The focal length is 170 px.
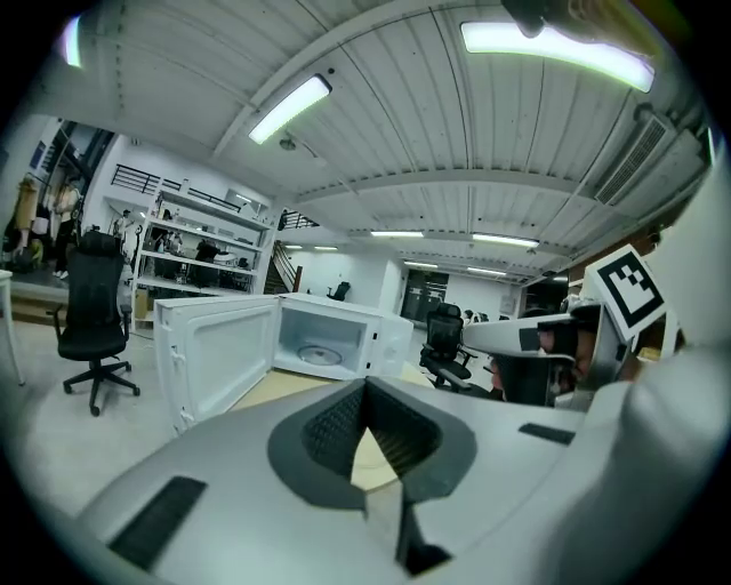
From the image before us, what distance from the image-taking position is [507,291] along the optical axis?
4161 mm

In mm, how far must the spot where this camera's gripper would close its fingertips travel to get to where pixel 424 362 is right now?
2074

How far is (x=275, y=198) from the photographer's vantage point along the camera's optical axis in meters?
3.11

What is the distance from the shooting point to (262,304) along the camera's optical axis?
15.94 inches

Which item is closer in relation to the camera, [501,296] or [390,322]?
[390,322]

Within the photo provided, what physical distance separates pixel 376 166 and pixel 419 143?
778mm

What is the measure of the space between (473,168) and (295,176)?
115.64 inches

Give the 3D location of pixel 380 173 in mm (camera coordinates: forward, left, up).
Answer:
(2380, -269, 1872)

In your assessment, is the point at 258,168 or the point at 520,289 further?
the point at 520,289

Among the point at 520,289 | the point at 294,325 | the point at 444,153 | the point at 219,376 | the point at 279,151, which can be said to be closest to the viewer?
the point at 219,376

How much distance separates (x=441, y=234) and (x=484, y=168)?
223.7 centimetres

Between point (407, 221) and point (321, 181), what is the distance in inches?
83.10

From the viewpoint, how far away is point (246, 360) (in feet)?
1.22

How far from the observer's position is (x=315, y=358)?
0.61 meters

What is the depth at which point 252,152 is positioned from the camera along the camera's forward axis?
202.9 centimetres

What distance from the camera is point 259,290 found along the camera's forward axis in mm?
3170

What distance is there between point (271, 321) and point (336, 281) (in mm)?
5039

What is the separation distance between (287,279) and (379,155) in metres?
4.71

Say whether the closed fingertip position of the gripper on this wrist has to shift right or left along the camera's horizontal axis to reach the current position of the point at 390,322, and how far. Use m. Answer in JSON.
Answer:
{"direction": "right", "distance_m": 0.074}

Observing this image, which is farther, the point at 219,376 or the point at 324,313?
the point at 324,313

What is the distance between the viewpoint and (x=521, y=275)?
3932 mm

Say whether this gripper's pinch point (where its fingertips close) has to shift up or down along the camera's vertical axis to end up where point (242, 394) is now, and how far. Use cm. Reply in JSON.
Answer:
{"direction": "down", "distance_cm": 20.3}

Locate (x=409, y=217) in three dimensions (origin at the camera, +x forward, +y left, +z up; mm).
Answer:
(3669, -1039, 1701)

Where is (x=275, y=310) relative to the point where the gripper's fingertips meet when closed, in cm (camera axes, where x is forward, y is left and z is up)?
(37.6, 27.3, -0.1)

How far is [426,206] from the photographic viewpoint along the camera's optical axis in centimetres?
302.7

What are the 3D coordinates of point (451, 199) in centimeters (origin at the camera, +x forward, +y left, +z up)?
(259.0, -152.6, 161.6)

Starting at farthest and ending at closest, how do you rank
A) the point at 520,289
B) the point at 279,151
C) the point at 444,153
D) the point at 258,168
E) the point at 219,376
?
the point at 520,289 > the point at 258,168 > the point at 279,151 > the point at 444,153 > the point at 219,376
